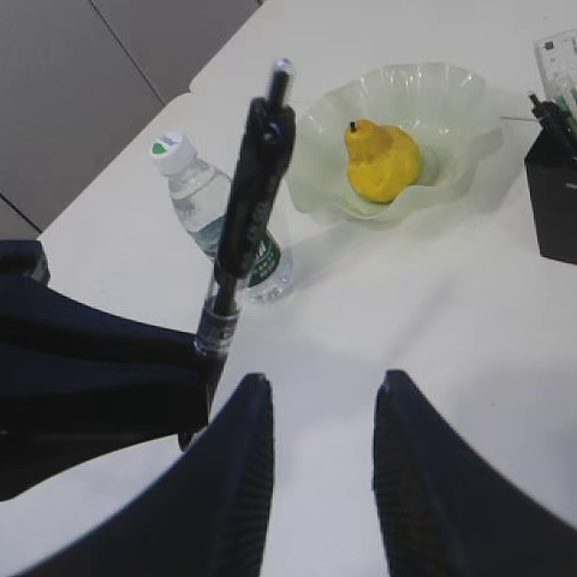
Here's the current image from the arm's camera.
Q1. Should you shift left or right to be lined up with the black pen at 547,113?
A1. Right.

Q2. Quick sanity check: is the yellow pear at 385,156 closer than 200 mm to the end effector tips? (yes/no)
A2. No.

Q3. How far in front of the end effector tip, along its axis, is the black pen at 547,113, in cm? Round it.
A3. 32 cm.

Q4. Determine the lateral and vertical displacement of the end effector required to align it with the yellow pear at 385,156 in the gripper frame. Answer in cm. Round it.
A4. 7 cm to the right and 6 cm down.

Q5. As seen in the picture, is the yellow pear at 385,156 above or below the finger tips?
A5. Above.

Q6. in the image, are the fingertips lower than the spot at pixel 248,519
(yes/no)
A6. No.

